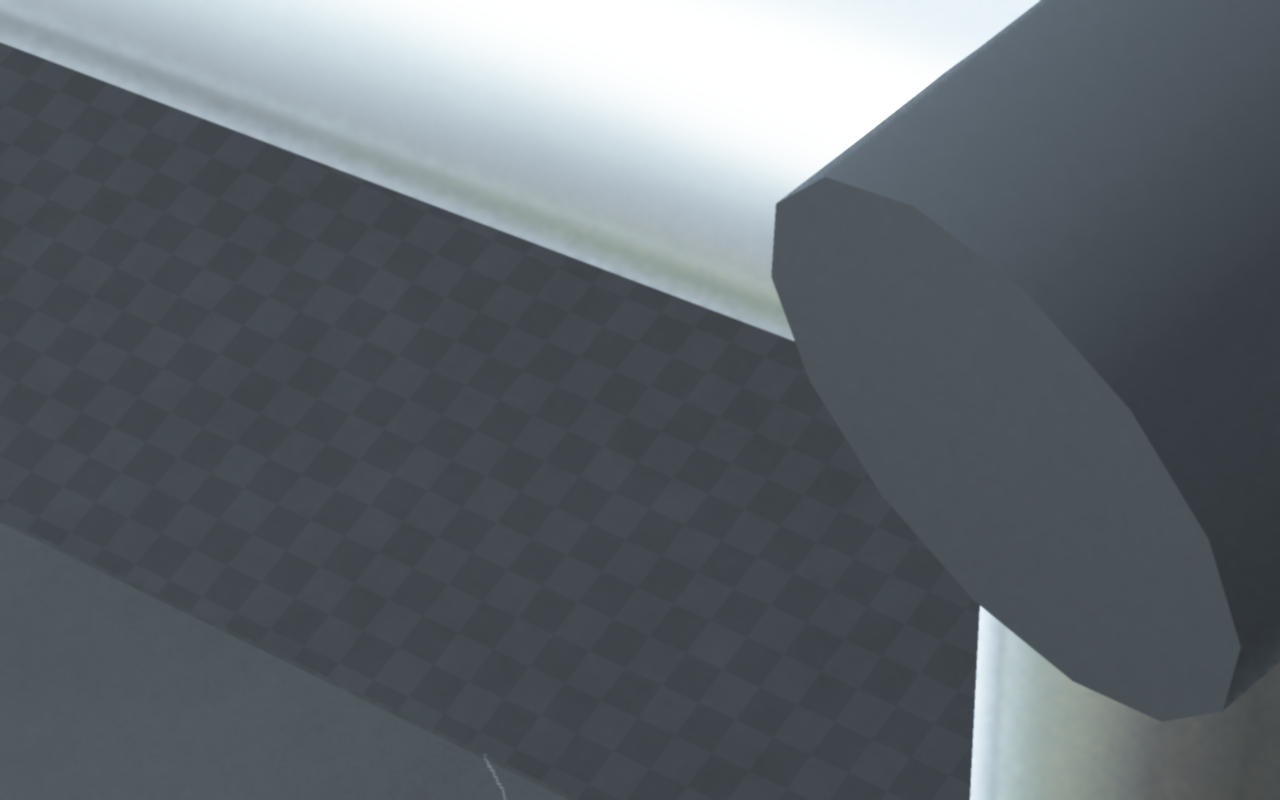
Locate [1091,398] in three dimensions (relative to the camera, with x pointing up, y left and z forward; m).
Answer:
(0.000, -0.048, 0.494)

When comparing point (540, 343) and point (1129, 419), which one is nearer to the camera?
point (1129, 419)

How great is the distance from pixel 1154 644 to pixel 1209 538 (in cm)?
3.2

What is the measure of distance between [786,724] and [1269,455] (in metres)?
1.601

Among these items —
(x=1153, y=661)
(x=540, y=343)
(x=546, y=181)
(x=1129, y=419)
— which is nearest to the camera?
(x=1129, y=419)

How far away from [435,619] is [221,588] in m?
0.106

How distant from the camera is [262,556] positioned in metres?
2.193

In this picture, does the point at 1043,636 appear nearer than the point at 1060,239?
No

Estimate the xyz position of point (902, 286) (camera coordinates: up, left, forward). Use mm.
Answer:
(13, -29, 515)

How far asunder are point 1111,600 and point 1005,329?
0.133 ft

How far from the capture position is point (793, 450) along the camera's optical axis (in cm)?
218.4

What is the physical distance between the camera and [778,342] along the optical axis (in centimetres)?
222.5

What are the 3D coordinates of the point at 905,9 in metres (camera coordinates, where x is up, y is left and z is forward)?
(0.046, -0.031, 0.546)

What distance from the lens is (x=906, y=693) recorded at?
2091 millimetres

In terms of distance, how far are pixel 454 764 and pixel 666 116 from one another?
398 mm

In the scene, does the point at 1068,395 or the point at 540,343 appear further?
the point at 540,343

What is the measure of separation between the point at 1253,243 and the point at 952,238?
3.2cm

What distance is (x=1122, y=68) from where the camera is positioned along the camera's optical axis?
50.7 centimetres

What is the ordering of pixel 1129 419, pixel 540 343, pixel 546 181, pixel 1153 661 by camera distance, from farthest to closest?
pixel 540 343, pixel 546 181, pixel 1153 661, pixel 1129 419

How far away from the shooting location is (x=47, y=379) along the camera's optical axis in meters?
2.279

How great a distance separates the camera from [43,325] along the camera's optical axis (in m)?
2.301

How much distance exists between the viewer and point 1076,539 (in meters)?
0.521

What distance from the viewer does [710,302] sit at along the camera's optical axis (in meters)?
0.585
